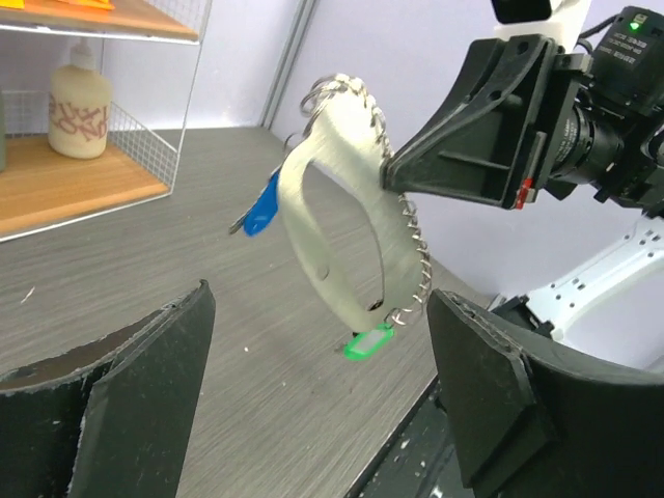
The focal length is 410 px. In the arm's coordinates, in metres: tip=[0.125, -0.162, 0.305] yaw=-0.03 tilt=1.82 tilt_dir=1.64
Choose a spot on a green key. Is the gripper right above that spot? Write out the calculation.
Green key: at (367, 342)
Where the gripper would land: below the picture
Gap right in the picture ~ 0.061 m
Gap up in the picture ~ 0.067 m
Picture right, in the arm's axes = (cos(yaw), sin(yaw)) = (cos(-0.03), sin(-0.03)) = (1.000, -0.030)
Picture up, in the arm's axes = (-sin(yaw), cos(yaw)) = (0.030, 1.000)
Move = gap right * picture right + gap up * picture up = 0.061 * (1.000, -0.030) + 0.067 * (0.030, 1.000) = (0.063, 0.065) m
Target = tip + move = (0.125, -0.162) + (0.063, 0.065) = (0.188, -0.097) m
Length of the move = sqrt(0.063**2 + 0.065**2) = 0.091 m
Lined up (within 0.02 m)? 0.091 >= 0.02, so no
